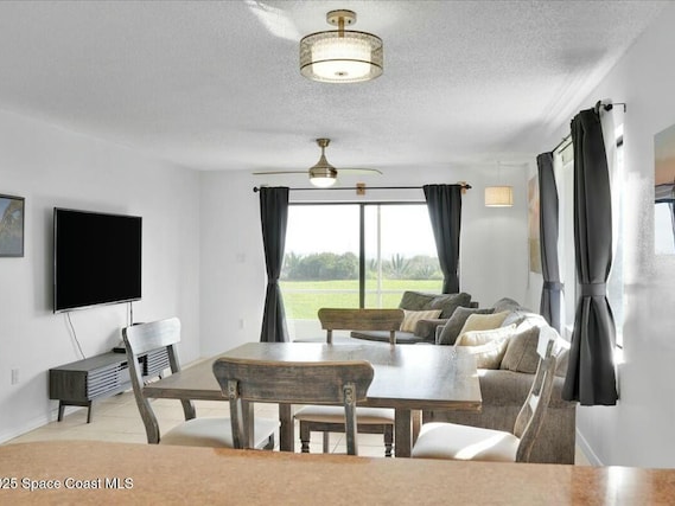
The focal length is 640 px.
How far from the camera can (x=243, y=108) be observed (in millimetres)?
4811

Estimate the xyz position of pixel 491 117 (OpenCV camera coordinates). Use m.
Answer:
(1.26, -1.10, 5.16)

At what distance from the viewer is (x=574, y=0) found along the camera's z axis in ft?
8.98

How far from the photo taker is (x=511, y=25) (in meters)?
3.04

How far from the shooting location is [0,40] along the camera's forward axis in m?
3.32

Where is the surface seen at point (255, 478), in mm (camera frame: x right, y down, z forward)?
(-131, 363, 1028)

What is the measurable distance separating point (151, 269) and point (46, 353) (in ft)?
6.55

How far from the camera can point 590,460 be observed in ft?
13.8

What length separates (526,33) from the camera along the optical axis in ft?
10.4

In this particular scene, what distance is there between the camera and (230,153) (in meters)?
7.02

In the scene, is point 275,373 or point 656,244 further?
point 656,244

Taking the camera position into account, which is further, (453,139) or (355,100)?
(453,139)

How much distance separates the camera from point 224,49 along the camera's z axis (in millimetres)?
3413

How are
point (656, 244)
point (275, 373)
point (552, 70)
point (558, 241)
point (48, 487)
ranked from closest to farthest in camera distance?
point (48, 487) → point (275, 373) → point (656, 244) → point (552, 70) → point (558, 241)

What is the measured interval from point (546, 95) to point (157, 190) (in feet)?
15.1

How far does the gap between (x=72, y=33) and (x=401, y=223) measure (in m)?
5.42

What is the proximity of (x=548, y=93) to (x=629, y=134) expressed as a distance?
41.1 inches

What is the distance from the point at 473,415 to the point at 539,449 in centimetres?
43

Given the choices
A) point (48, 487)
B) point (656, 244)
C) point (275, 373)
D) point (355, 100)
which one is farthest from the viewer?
point (355, 100)

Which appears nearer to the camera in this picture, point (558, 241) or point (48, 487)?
point (48, 487)

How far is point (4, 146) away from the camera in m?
4.93

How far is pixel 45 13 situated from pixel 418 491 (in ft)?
9.36

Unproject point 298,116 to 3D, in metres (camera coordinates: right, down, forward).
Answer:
(-0.31, -1.09, 5.08)
